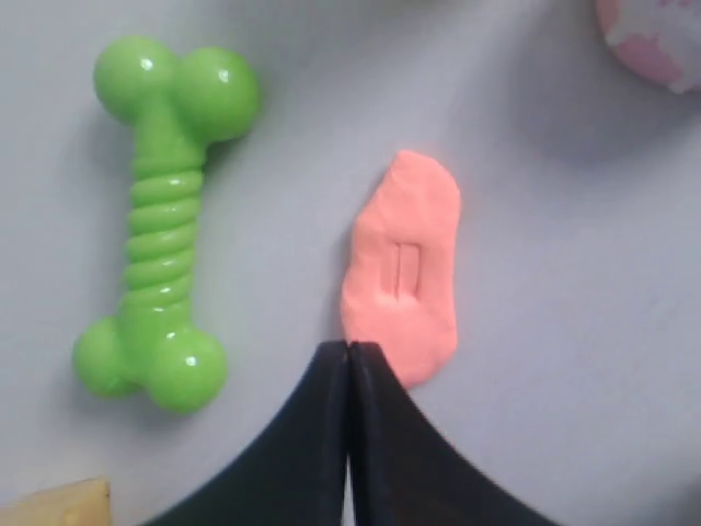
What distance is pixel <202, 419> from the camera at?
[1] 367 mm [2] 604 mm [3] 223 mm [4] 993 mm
3
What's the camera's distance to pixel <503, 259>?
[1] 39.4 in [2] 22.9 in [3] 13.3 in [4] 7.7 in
4
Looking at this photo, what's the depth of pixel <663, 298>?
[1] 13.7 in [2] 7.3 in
2
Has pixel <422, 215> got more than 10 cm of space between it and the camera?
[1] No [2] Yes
2
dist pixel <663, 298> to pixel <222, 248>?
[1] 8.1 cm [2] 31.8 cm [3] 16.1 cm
3
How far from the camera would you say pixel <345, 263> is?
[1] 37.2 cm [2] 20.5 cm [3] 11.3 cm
2
